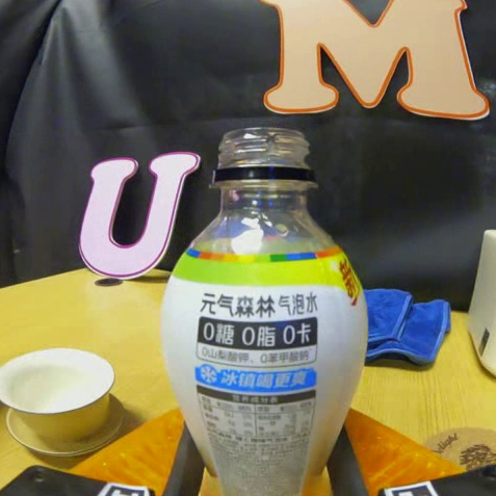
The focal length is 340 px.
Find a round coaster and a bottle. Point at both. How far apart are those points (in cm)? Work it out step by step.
Round coaster: at (478, 447), depth ~ 19.2 cm
Bottle: at (265, 325), depth ~ 7.3 cm
Difference across the image ~ 23.1 cm
Depth difference = 19.2 - 7.3 = 11.9 cm
Total distance = sqrt(difference across the image**2 + depth difference**2) = sqrt(23.1**2 + 11.9**2) = 26.0 cm
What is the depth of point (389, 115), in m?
0.48
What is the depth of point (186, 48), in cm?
57.6
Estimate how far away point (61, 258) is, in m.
0.78
